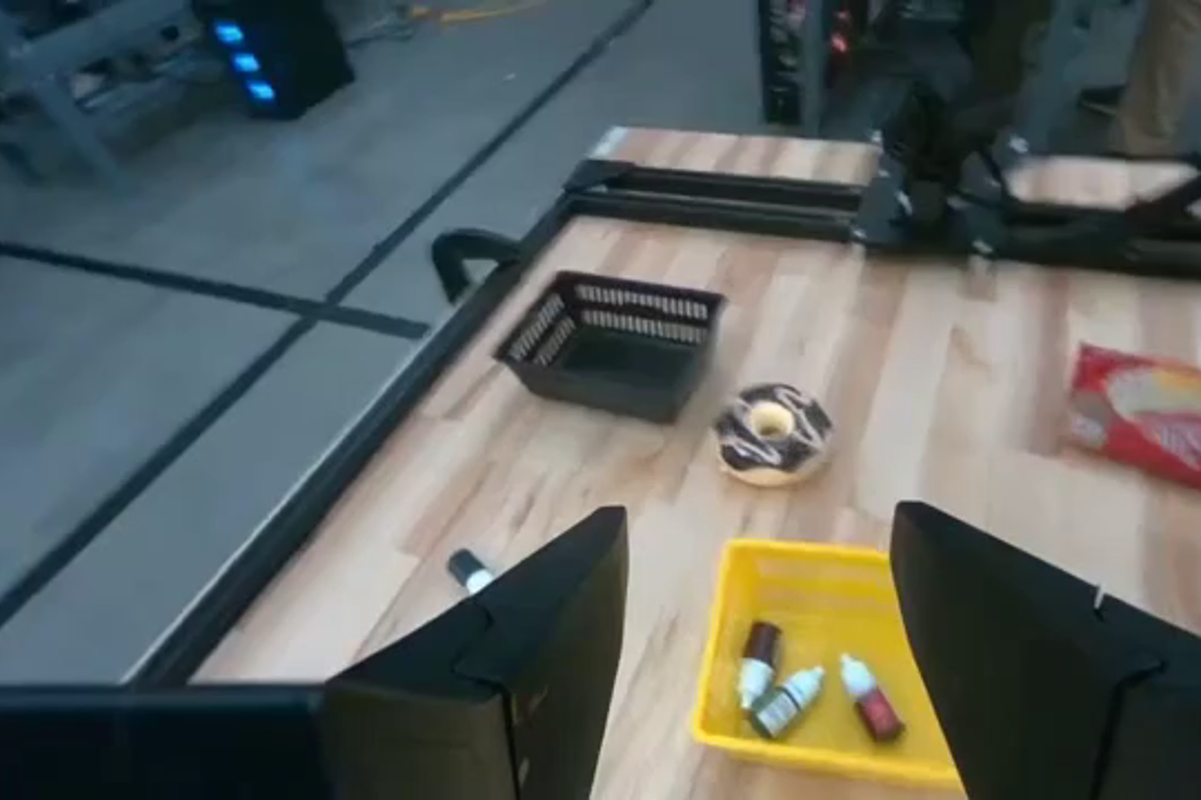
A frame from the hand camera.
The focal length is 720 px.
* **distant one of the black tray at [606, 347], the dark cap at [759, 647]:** The black tray
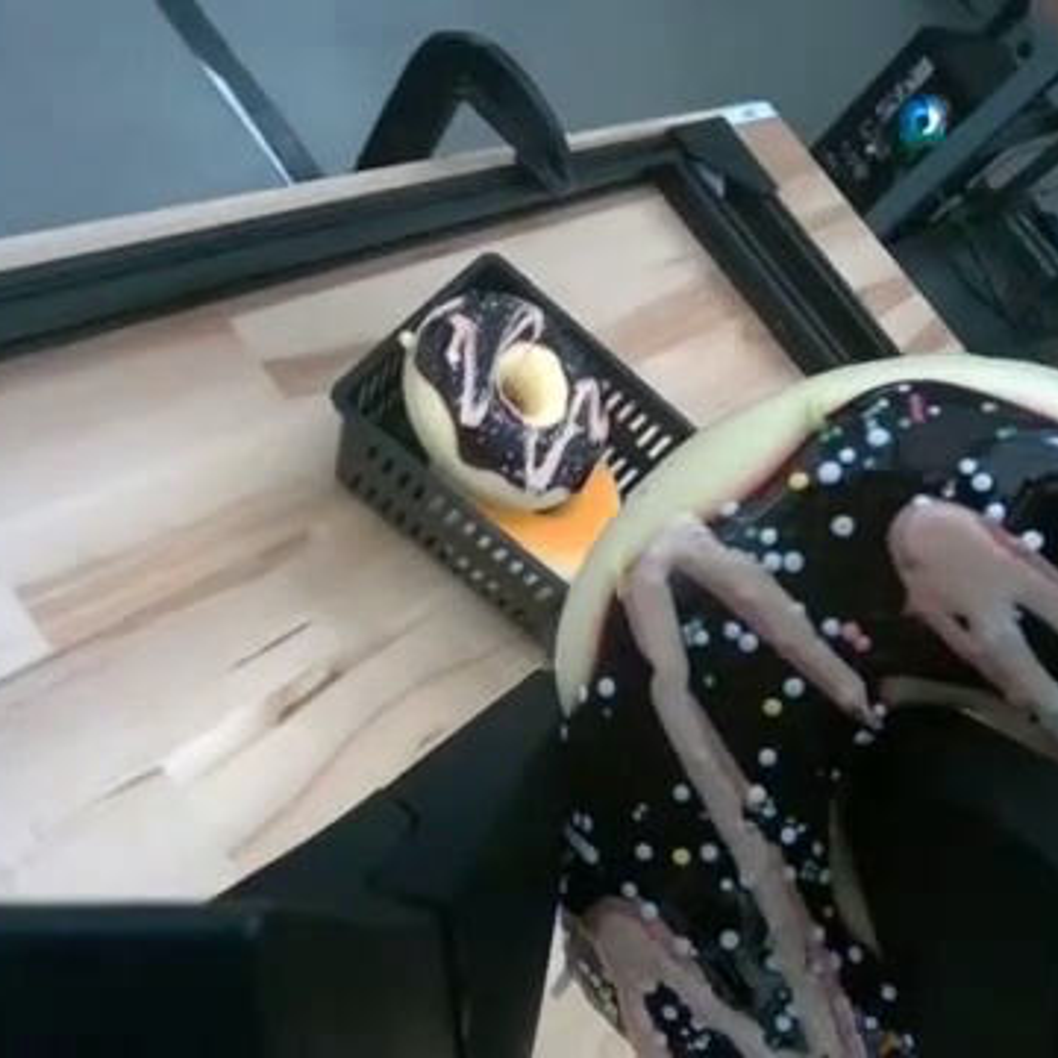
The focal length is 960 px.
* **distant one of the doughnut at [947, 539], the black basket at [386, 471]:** The black basket
